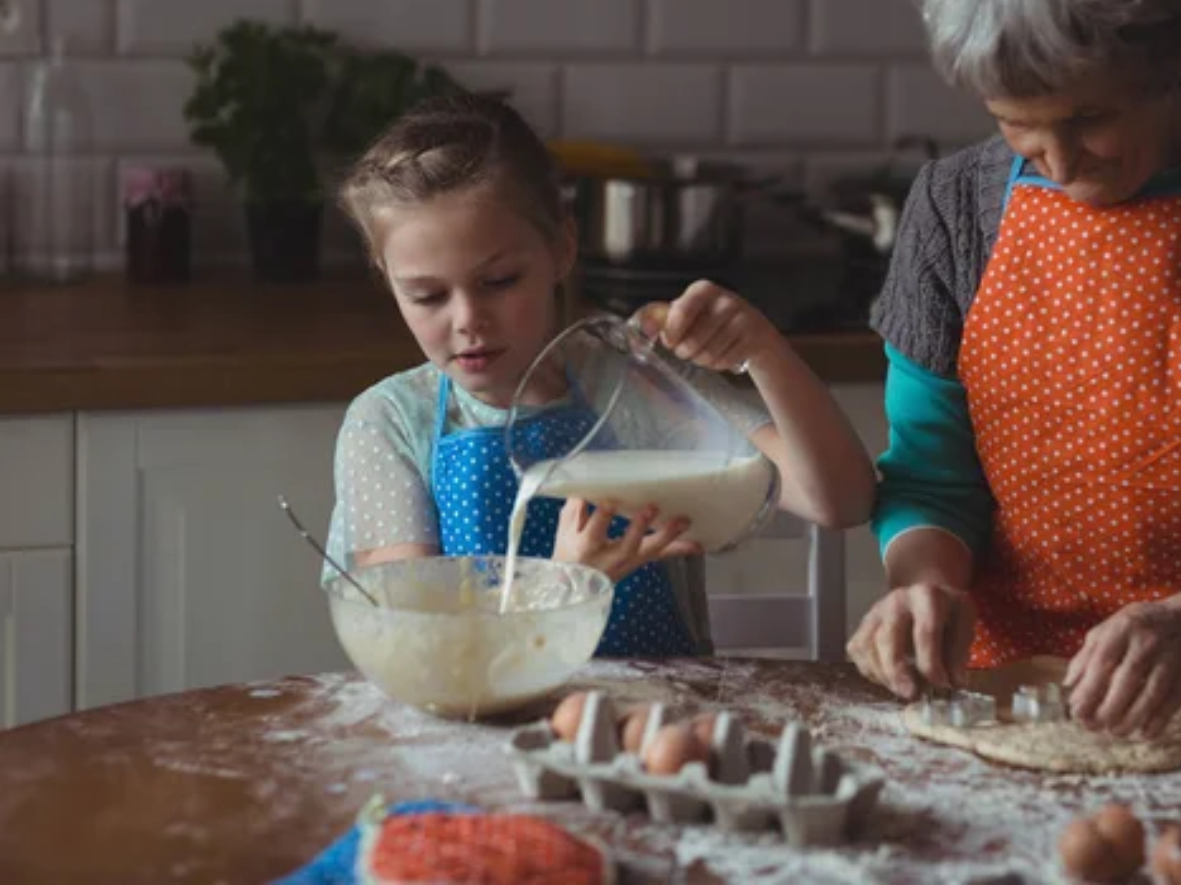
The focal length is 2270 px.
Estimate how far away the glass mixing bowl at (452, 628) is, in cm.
152.0
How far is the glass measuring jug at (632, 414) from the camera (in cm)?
167.3
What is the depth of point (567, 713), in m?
1.427
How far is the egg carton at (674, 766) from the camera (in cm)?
135.8
